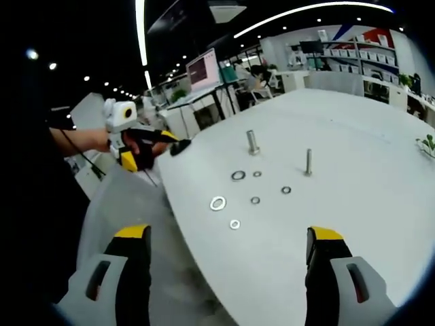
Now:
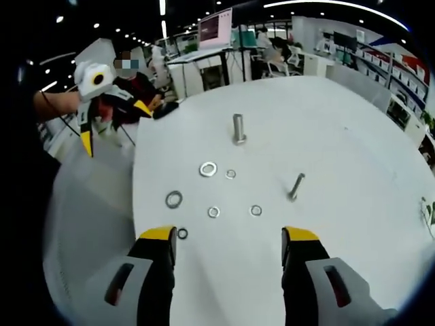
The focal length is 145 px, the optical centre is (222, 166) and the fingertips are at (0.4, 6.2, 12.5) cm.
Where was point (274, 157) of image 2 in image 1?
[285, 154]
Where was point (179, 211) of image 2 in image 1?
[225, 210]
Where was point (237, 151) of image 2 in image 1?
[255, 158]
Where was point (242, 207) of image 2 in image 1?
[275, 191]
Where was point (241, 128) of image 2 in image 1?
[254, 141]
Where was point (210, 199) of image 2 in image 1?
[247, 194]
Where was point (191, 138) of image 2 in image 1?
[214, 160]
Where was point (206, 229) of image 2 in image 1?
[252, 215]
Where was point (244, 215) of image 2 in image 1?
[279, 196]
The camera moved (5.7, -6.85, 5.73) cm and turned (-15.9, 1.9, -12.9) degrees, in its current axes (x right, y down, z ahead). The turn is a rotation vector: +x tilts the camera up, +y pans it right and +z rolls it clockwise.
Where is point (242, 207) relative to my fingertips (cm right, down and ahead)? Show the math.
Match in image 1: (275, 191)
Lens distortion: small
Corrected for the turn = (275, 191) rotated by (15.9, -1.9, 12.9) degrees = (266, 161)
Parallax in y = 161 - 207 = -46 px
Pixels from centre = 161 - 166 = -5 px
Depth = (focal length · move down - pixels from centre · move ahead) / parallax = (145 · (-6.85) - (-5) · 5.73) / (-46) = (-993.25 - (-28.65)) / (-46) = -964.6 / (-46) = 21.0 cm
Right of the camera ≈ 3.1 cm
Down from the camera ≈ 6.2 cm
From the fingertips = (right, down, depth) - fingertips = (3.1, 6.2, 21.0) - (0.4, 6.2, 12.5) = (2.7, 0.0, 8.5) cm
Between the fingers? no
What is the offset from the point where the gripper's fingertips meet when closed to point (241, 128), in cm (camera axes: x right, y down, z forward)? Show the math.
Match in image 1: (254, 141)
Lens distortion: small
Corrected for the turn = (254, 141) rotated by (15.9, -1.9, 12.9) degrees = (261, 105)
Parallax in y = 105 - 128 = -23 px
Pixels from centre = 105 - 166 = -61 px
Depth = (focal length · move down - pixels from centre · move ahead) / parallax = (145 · (-6.85) - (-61) · 5.73) / (-23) = (-993.25 - (-349.53)) / (-23) = -643.72 / (-23) = 28.0 cm
Right of the camera ≈ 3.8 cm
Down from the camera ≈ -7.5 cm
From the fingertips = (right, down, depth) - fingertips = (3.8, -7.5, 28.0) - (0.4, 6.2, 12.5) = (3.4, -13.7, 15.5) cm
Between the fingers? no
